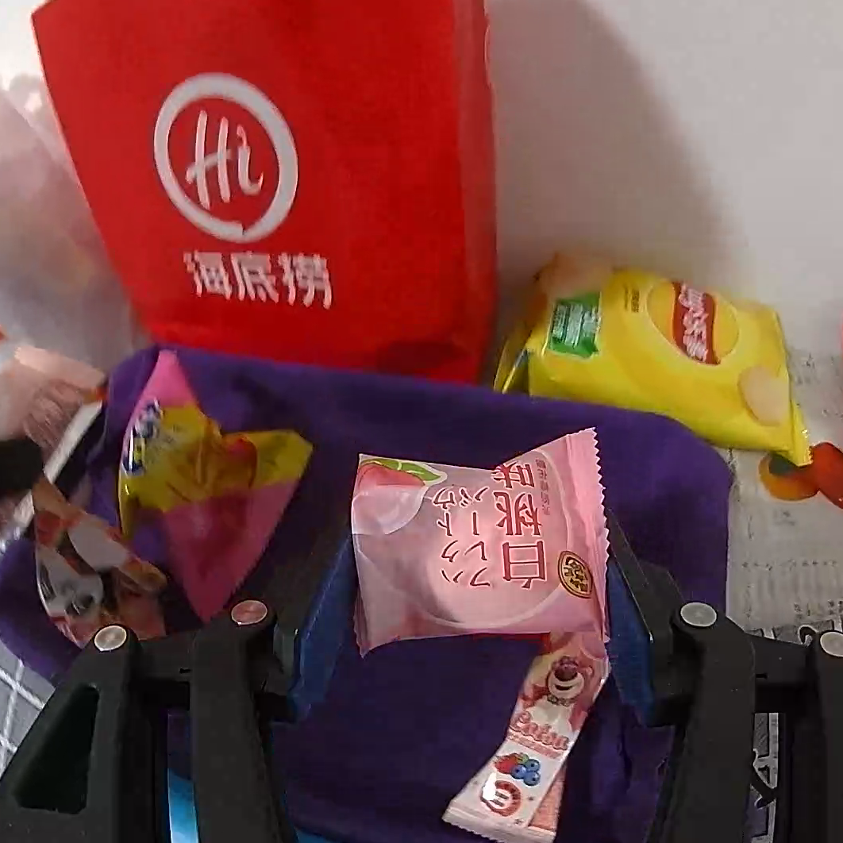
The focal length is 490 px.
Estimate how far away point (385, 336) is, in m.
0.236
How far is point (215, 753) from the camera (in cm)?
4.3
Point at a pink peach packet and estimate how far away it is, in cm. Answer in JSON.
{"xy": [457, 550], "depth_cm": 10.2}
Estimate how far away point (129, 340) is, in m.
0.292
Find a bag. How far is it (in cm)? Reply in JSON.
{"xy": [267, 85], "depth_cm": 14.9}
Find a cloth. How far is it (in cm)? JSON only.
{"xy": [409, 719], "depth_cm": 16.4}
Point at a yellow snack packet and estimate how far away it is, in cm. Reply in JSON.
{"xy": [629, 339], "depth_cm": 25.5}
